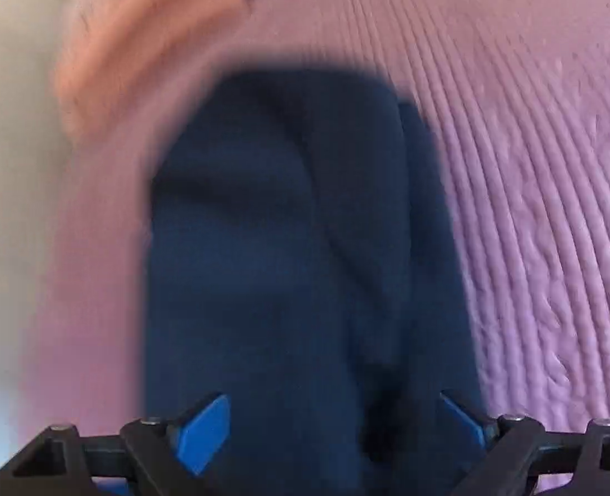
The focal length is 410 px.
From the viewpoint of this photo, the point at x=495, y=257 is 22.7 centimetres away.
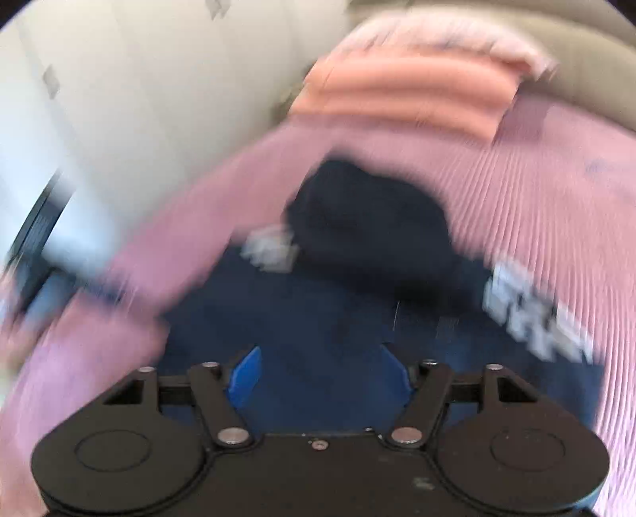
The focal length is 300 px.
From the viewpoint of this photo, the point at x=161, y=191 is 117.0 centimetres away.
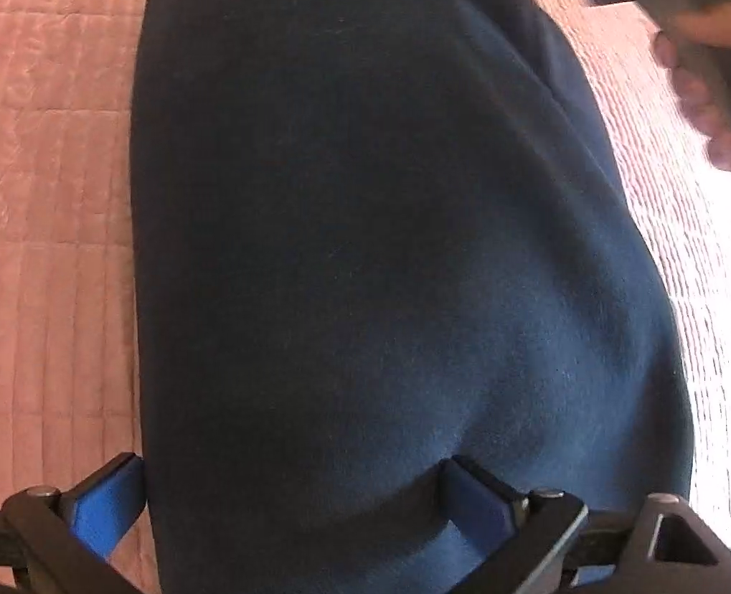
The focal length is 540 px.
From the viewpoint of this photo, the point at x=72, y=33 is 20.8 centimetres away.
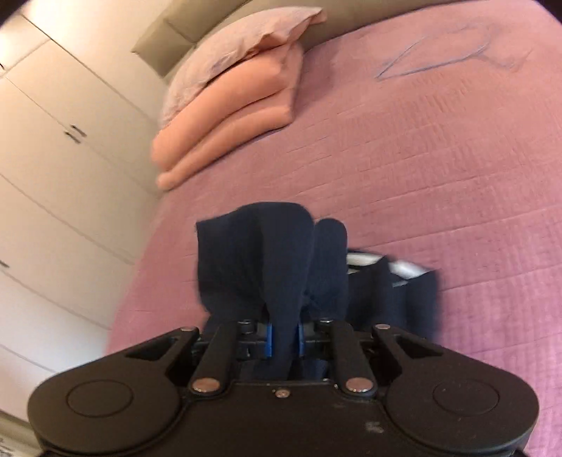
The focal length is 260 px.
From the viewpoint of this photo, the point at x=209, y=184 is 68.0 centimetres away.
